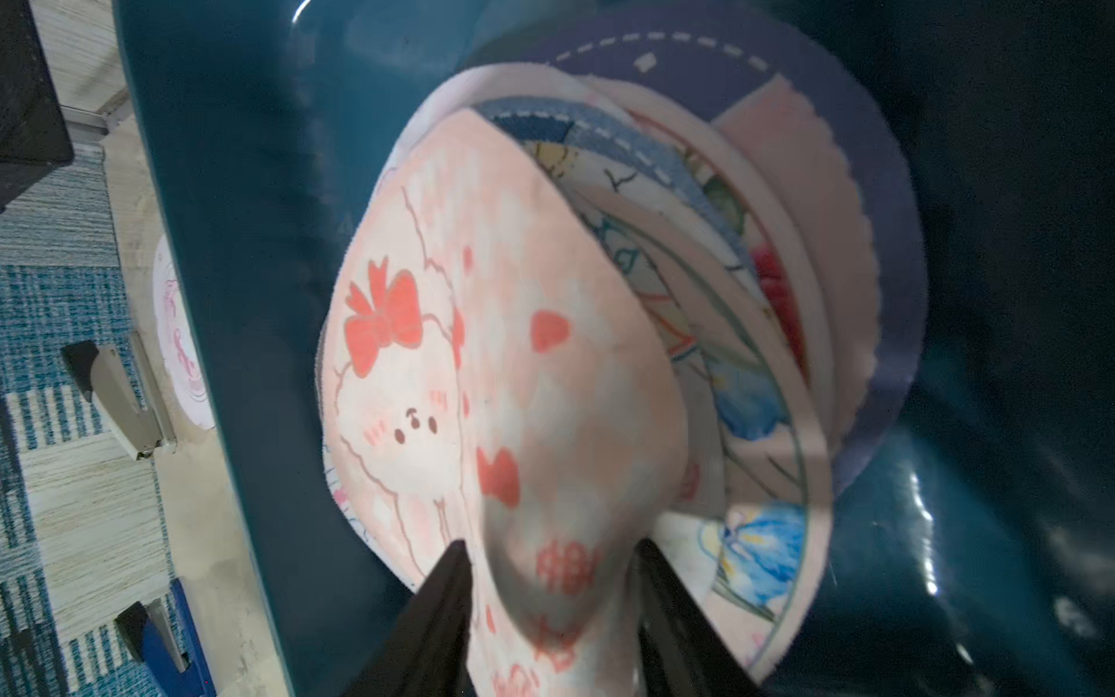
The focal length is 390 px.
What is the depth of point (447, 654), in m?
0.077
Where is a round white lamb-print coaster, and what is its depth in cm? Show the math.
Position in the image: (172, 323)
Opposite edges: (154, 258), (197, 425)
Size in the image = sqrt((197 - 154)^2 + (425 - 258)^2) = 172 px
Actual size: about 17.2 cm
Distance from the camera = focal length * actual size / size in the image = 390 * 17.2 / 172 = 39.0 cm
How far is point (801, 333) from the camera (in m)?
0.098
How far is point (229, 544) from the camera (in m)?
0.409
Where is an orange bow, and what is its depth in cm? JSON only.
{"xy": [385, 323], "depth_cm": 14.4}
